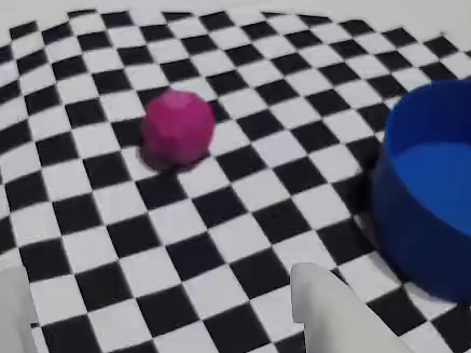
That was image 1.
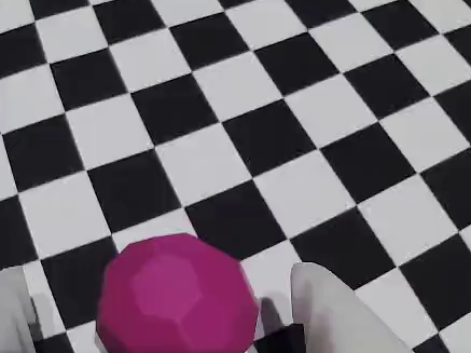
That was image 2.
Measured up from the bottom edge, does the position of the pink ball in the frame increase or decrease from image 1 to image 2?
decrease
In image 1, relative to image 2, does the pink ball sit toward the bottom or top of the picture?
top
